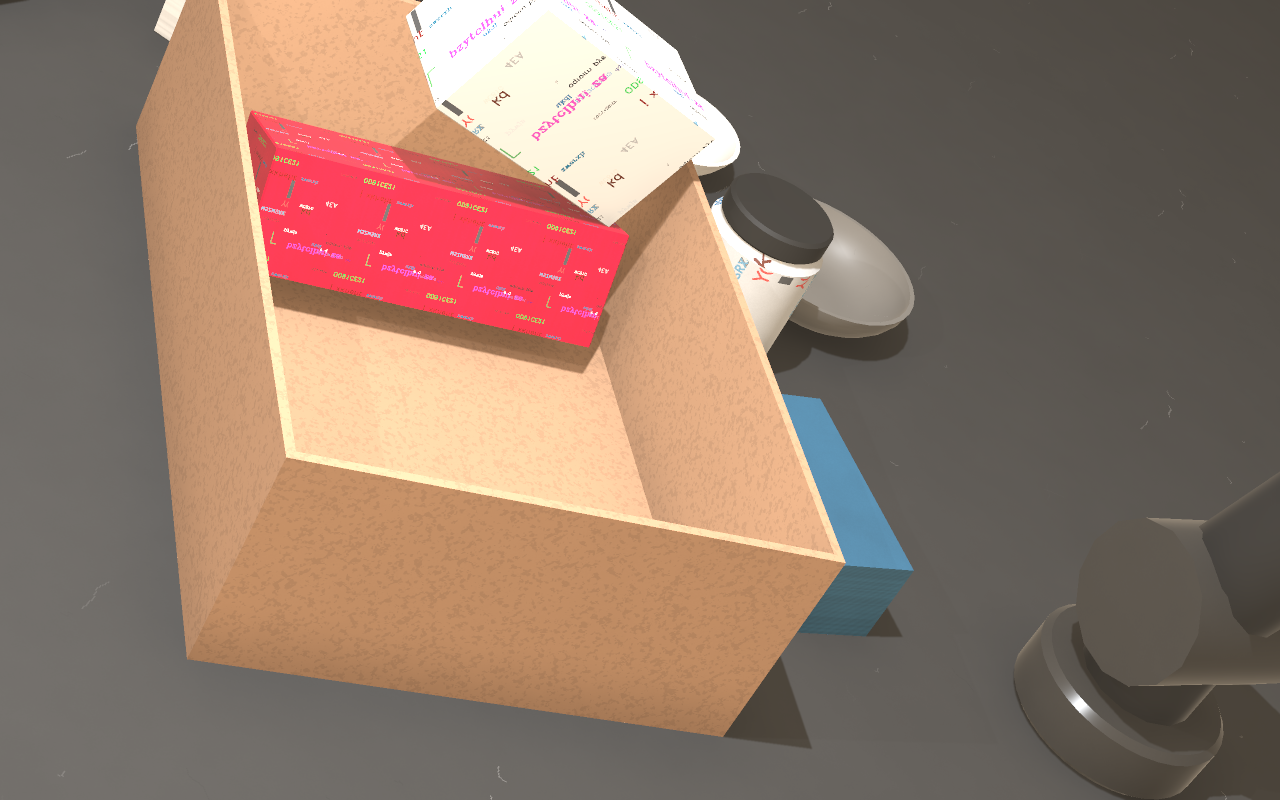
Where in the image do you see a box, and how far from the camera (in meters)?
(429,232), 1.163 meters

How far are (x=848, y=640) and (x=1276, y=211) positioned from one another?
2.741 feet

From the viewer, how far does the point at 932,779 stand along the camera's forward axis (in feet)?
3.68

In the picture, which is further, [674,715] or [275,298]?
[275,298]

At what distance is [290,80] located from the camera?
4.028 ft

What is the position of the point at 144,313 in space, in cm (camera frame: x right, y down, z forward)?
(-24.1, -4.2, 111.8)

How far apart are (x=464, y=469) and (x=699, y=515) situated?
118 mm

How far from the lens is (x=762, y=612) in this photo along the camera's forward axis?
1.02 metres

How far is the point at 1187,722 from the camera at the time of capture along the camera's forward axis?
3.912ft

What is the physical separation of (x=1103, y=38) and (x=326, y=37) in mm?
946

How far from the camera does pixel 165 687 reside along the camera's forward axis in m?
0.94

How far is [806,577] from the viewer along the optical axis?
3.319ft

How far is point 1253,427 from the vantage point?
1552 millimetres

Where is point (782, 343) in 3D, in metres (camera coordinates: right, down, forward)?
(0.084, -0.033, 1.362)

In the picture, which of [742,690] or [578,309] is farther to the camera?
[578,309]

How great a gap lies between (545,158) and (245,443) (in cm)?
27.8

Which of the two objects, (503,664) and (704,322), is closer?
(503,664)

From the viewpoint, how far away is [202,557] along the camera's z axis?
3.183 feet
